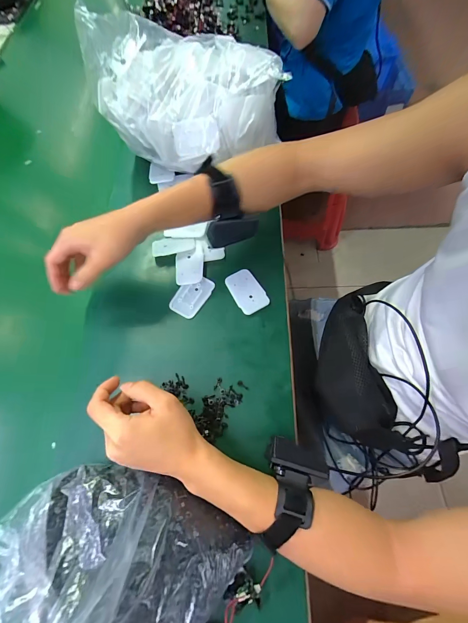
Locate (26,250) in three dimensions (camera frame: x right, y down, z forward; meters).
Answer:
(-0.822, -0.242, 1.126)

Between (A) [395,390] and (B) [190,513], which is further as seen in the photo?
(A) [395,390]

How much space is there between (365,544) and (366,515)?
0.029 m

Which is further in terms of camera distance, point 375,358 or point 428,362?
point 375,358

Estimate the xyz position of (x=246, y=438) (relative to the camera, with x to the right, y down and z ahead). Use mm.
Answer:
(15, 159, 355)

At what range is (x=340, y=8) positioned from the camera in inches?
23.22

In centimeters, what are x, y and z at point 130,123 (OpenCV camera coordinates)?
(-15.2, -27.5, 41.6)

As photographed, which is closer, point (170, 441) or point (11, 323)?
point (170, 441)

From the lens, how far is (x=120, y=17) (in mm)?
357

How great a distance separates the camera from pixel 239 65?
375 mm

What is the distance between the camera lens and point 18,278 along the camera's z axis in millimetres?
1179

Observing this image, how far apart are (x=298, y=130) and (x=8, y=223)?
105.8 centimetres

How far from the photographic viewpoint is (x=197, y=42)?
0.406 metres

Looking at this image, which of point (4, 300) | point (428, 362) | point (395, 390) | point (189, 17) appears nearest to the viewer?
point (428, 362)

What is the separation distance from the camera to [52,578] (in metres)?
0.251

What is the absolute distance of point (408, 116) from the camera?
10.25 inches

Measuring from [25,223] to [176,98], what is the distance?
3.104ft

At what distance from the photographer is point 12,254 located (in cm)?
111.0

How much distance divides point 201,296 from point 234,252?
0.091 metres

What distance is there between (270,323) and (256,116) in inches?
11.44

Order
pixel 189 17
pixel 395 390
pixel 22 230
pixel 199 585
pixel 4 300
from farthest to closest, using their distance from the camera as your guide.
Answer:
pixel 4 300 → pixel 22 230 → pixel 189 17 → pixel 395 390 → pixel 199 585

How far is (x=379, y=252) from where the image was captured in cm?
123.4

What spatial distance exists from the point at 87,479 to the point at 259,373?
0.226 metres
